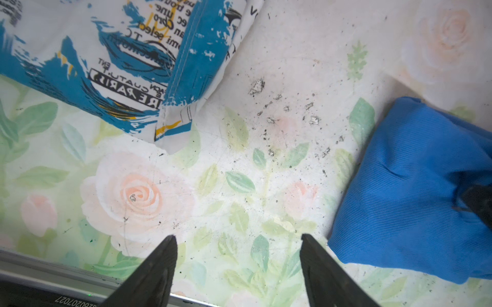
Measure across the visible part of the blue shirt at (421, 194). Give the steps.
True size ≈ 17.5 cm
Edges: (408, 269), (437, 110)
Apparent size = √((437 - 408)² + (269 - 110)²) = 162 px
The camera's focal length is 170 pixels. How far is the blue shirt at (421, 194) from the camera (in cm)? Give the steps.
Depth = focal length × true size / apparent size = 170 × 17.5 / 162 = 18.4 cm
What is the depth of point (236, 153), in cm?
18.2
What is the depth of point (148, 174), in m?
0.18
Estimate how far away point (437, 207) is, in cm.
19.2
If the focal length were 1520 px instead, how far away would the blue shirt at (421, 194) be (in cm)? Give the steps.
Depth = focal length × true size / apparent size = 1520 × 17.5 / 162 = 164.2 cm
